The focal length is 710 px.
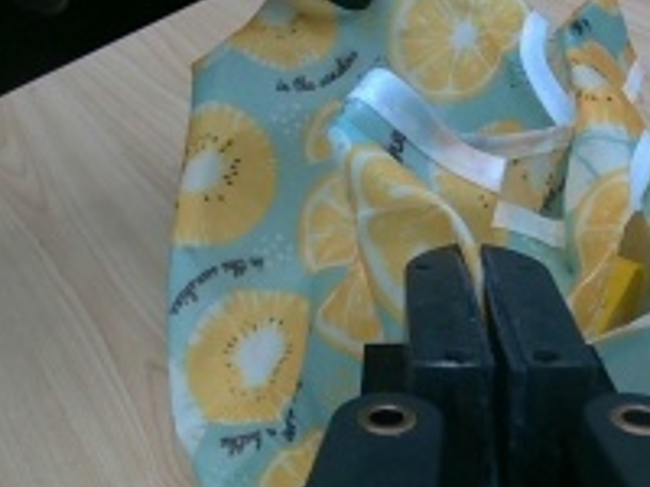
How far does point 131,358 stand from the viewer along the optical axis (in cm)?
32.7

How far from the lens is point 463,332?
0.270 feet

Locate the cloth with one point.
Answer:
(372,196)

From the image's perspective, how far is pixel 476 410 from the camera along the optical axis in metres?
0.08

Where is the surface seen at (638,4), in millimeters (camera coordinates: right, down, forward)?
(200, -153, 432)

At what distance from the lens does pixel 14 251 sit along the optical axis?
39.7 centimetres

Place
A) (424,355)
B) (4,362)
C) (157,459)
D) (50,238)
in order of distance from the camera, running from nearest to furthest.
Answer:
1. (424,355)
2. (157,459)
3. (4,362)
4. (50,238)

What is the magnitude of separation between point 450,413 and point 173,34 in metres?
0.50

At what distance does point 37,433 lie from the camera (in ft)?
1.02

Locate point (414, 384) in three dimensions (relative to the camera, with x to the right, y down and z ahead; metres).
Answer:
(0.010, 0.015, 0.076)

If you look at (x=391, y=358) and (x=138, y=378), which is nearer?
(x=391, y=358)

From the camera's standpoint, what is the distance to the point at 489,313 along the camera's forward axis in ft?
0.30

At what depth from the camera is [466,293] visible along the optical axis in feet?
0.30

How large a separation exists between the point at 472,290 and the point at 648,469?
41 millimetres

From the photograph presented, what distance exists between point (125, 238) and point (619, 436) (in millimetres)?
346

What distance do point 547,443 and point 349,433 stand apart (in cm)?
2.3

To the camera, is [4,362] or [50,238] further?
[50,238]

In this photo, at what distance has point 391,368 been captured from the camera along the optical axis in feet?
0.29
